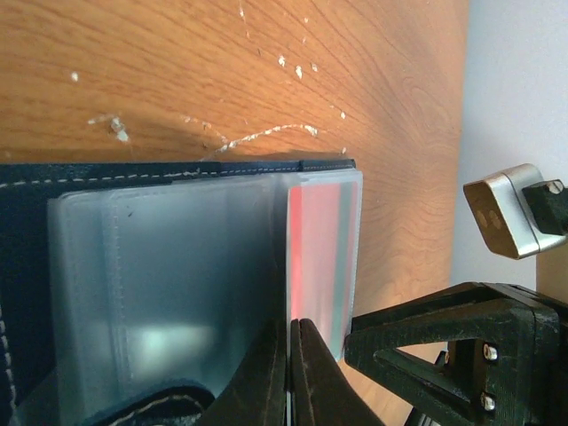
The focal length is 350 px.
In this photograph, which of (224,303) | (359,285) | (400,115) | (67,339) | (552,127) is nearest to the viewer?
(67,339)

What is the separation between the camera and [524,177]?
0.160m

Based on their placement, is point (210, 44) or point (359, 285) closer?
point (210, 44)

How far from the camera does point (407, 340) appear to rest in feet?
0.531

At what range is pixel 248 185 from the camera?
0.340 ft

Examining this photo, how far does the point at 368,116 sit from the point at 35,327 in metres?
0.191

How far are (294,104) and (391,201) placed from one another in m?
0.145

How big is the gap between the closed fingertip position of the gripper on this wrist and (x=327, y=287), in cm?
5.6

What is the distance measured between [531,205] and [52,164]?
0.183m

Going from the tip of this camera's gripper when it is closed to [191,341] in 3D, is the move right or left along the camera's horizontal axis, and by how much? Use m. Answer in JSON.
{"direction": "left", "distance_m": 0.024}

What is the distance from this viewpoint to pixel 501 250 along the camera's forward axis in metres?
0.179

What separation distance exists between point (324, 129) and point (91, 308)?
124 mm

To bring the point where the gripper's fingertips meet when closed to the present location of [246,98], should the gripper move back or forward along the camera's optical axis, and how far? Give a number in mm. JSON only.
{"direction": "forward", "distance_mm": 20}

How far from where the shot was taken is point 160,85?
0.285 feet

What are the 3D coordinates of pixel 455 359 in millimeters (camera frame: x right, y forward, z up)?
(89, 175, -74)

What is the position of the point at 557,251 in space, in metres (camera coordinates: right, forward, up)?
(0.130, 0.161, -0.018)

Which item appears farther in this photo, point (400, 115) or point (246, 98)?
point (400, 115)

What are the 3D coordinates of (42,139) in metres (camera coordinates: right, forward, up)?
(-0.046, 0.066, 0.014)

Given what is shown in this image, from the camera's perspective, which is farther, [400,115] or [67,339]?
[400,115]

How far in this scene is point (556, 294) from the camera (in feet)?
0.546

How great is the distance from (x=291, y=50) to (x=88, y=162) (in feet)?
0.305

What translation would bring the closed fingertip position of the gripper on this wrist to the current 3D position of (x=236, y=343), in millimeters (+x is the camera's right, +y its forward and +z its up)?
(-14, 5, -3)

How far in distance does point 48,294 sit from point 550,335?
0.175m

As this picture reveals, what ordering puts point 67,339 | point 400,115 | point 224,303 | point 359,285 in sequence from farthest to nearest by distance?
point 400,115, point 359,285, point 224,303, point 67,339

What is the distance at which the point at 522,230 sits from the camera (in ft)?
0.528

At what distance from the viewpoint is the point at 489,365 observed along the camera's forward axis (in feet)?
0.483

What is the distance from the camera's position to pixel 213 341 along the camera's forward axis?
0.305 ft
